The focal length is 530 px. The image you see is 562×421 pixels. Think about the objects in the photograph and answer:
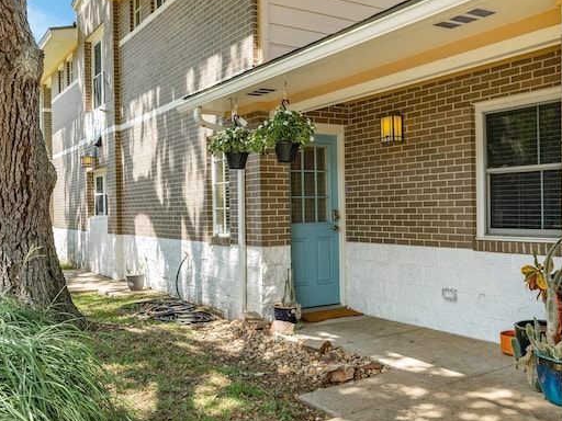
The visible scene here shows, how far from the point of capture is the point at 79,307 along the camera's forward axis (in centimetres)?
793

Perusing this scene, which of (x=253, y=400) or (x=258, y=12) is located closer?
(x=253, y=400)

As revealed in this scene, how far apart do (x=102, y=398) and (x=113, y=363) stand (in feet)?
6.69

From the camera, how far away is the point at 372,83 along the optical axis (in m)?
4.73

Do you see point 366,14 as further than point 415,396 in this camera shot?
Yes

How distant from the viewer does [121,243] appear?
36.5ft

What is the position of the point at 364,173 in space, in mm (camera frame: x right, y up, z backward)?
(1085, 476, -6802)

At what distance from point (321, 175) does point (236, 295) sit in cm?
195

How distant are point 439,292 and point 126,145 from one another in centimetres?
734

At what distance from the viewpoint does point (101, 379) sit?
323 cm

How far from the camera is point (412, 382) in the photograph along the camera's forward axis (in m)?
4.37

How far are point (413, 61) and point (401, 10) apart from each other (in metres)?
0.86

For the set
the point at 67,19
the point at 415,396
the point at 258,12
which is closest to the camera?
the point at 415,396

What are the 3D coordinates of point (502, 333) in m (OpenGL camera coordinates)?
(2.11, -1.18, -5.05)

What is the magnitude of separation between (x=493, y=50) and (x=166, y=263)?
6.78 metres

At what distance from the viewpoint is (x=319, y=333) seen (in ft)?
19.4

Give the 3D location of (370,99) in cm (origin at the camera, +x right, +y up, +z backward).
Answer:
(114, 142, -671)

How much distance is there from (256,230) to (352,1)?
3.48 metres

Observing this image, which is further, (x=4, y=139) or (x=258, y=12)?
(x=258, y=12)

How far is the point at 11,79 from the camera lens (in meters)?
4.70

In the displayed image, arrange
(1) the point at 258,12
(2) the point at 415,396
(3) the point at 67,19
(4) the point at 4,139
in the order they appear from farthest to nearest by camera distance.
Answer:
(3) the point at 67,19
(1) the point at 258,12
(4) the point at 4,139
(2) the point at 415,396

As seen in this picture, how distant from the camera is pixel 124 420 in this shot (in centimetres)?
356

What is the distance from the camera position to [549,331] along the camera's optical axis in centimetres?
376
